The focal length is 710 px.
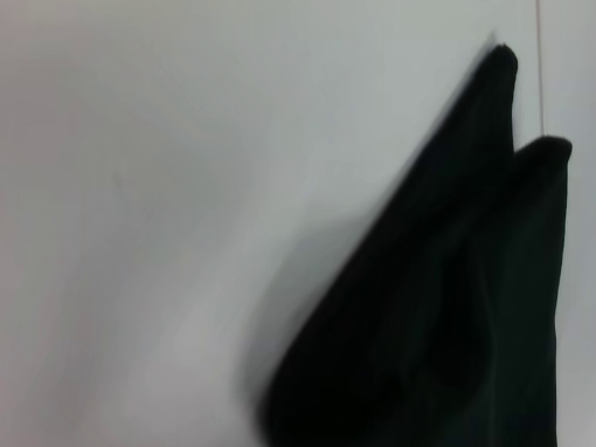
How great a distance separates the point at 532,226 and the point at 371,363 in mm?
126

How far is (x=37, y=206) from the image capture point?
123 millimetres

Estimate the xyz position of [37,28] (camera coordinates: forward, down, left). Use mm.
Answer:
(119, -32, 43)

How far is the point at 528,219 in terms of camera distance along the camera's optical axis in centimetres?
29.0

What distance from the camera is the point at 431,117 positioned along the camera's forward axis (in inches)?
10.22

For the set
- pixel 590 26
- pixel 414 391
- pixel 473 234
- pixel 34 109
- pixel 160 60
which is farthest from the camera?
pixel 590 26

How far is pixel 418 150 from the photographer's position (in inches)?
10.04

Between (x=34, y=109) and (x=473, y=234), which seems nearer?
(x=34, y=109)

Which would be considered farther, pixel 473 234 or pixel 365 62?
pixel 473 234

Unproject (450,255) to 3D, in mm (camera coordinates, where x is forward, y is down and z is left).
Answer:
(247, 11, -52)

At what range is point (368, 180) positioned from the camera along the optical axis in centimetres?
22.6

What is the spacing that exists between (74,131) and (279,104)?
6.5cm

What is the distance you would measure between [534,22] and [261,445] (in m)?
0.241

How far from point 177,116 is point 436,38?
0.134m

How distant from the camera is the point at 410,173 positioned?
251 mm

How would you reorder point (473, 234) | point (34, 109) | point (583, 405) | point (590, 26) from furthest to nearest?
point (583, 405) > point (590, 26) > point (473, 234) > point (34, 109)

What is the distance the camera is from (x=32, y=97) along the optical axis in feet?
0.391

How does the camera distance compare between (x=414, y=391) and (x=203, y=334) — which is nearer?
(x=203, y=334)

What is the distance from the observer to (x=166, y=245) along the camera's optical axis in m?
0.151

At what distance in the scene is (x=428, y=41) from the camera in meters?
0.248

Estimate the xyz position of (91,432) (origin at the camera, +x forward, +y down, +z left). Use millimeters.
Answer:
(140, 42, 41)

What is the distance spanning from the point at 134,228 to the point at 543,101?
28.1cm

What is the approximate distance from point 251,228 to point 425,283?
0.243ft
